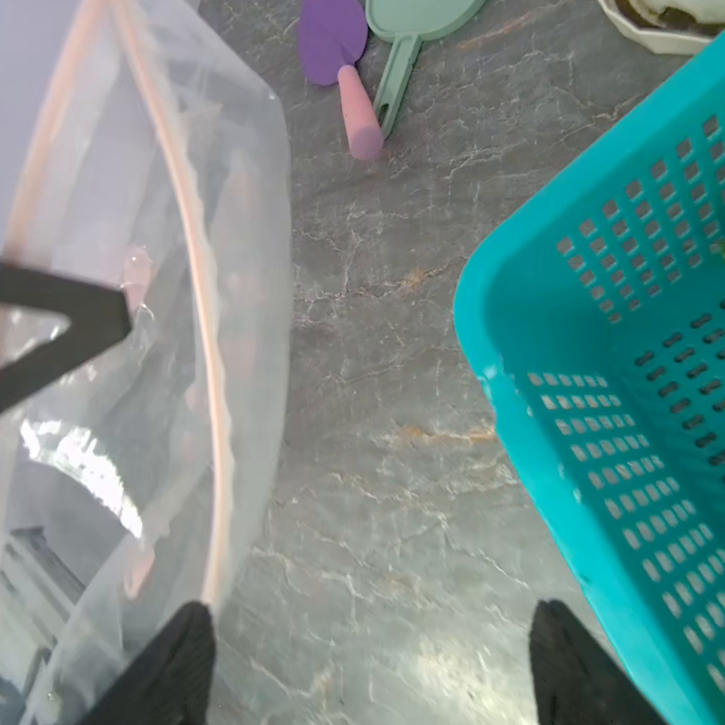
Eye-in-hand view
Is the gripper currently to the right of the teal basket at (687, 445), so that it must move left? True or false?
false
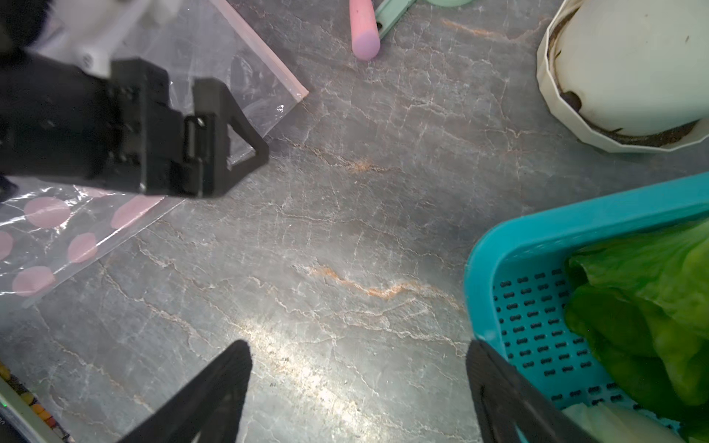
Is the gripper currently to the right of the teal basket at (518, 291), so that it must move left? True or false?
false
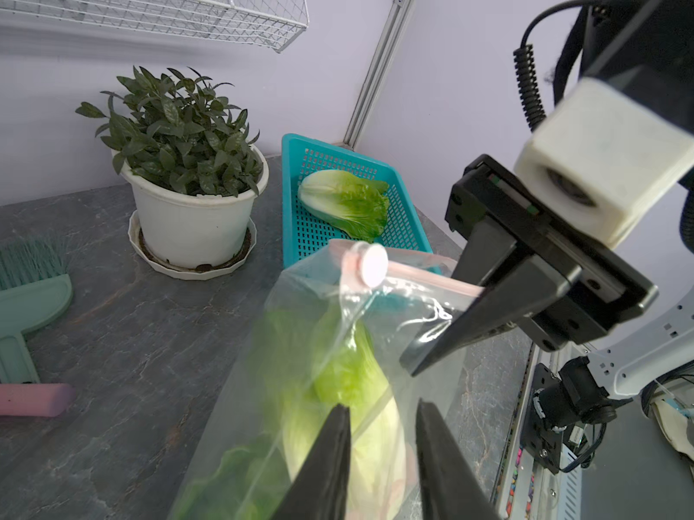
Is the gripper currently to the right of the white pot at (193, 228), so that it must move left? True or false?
true
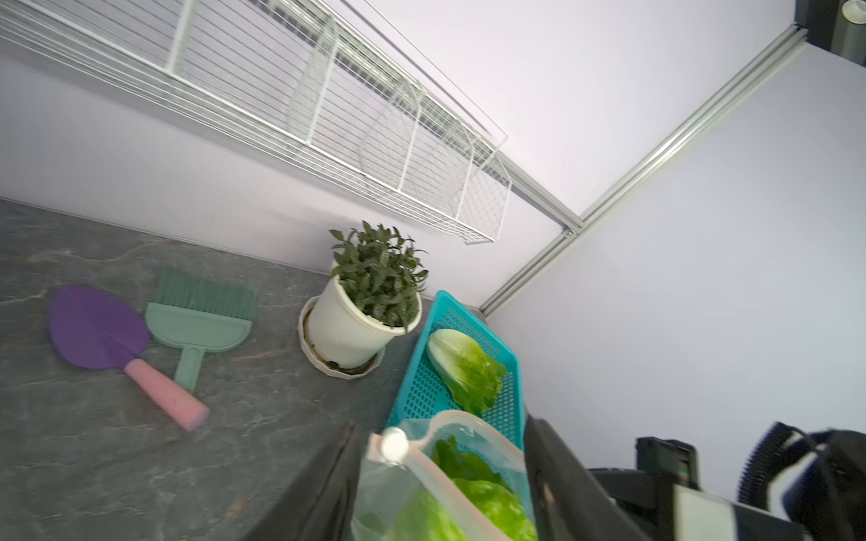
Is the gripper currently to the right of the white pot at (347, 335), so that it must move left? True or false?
true
